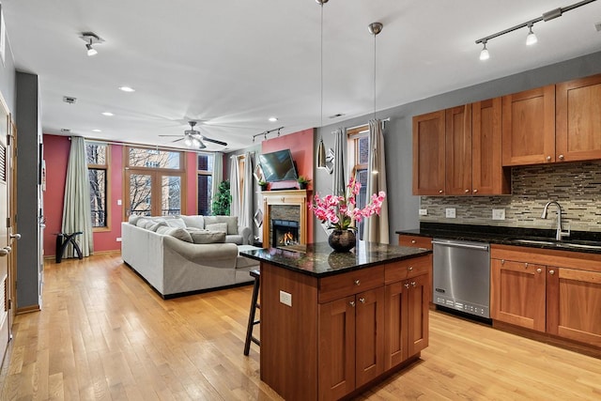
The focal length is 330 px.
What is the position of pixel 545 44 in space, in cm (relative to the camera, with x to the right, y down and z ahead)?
(213, -136, 286)

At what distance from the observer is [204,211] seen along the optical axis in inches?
352

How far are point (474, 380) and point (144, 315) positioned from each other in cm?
323

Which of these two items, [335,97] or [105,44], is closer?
[105,44]

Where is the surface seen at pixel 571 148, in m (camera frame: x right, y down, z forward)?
(2.44, -0.46, 2.95)

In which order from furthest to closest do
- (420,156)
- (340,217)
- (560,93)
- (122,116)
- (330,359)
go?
(122,116)
(420,156)
(560,93)
(340,217)
(330,359)

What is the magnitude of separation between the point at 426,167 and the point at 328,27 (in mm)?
2172

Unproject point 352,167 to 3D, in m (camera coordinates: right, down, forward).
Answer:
(0.87, -0.55, 5.47)

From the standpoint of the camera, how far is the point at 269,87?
4.01 metres

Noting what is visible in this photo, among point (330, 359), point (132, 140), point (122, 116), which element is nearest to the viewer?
point (330, 359)

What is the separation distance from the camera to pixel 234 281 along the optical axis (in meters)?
4.68

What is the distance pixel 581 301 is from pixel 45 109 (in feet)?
22.7

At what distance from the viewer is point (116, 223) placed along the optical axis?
298 inches

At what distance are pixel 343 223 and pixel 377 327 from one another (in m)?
0.78

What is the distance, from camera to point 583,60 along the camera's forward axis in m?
3.09

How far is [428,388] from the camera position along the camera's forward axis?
2.26 m

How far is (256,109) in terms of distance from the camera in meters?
4.95

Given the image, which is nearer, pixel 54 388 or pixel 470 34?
pixel 54 388

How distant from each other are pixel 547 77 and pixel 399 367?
10.4ft

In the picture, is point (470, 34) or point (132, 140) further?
point (132, 140)

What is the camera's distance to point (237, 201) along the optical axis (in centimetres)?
845

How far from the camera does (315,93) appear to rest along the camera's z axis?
4191mm

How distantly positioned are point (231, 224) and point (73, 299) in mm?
3549
